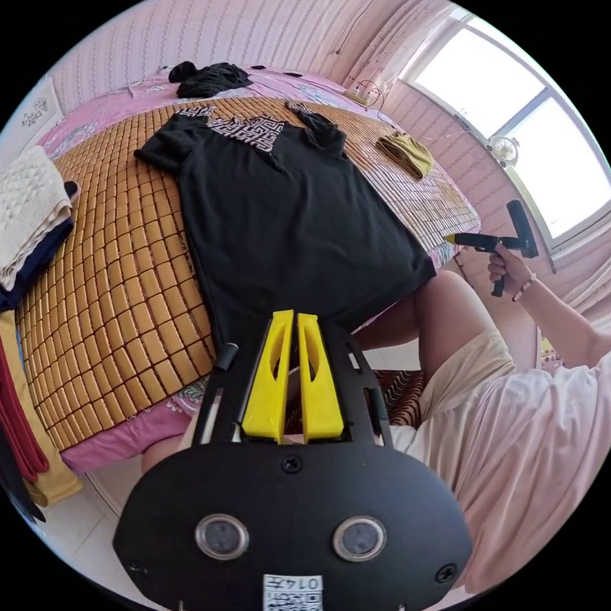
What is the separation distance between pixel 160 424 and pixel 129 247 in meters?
0.293

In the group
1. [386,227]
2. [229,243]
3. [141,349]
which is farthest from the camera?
[386,227]

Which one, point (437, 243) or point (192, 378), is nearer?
point (192, 378)

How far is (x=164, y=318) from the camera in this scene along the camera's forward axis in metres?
0.240

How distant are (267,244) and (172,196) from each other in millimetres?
228

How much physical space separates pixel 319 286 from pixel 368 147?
76.6 centimetres

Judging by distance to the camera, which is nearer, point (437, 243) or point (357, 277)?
point (357, 277)

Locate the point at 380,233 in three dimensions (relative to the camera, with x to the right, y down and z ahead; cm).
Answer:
(18.9, -18.1, 44.8)

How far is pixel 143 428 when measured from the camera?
187mm

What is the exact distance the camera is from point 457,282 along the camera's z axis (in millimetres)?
466

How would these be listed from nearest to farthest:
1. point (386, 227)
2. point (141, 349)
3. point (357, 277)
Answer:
point (141, 349), point (357, 277), point (386, 227)

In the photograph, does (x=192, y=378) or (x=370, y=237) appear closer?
(x=192, y=378)

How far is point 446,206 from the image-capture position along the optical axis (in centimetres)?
74.9

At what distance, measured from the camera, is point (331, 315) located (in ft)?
1.078

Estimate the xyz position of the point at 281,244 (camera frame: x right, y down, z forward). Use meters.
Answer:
(-0.043, -0.109, 0.337)

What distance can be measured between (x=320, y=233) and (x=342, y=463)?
385 millimetres

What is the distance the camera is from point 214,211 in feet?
1.003

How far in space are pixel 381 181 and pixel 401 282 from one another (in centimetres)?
39.7

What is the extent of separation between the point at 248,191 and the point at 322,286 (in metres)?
0.250

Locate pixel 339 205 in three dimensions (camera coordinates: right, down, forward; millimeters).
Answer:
(84, -240, 428)

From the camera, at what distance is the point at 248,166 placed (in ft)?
1.229

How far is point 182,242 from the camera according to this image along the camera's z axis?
0.283 m

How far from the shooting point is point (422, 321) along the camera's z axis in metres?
0.500
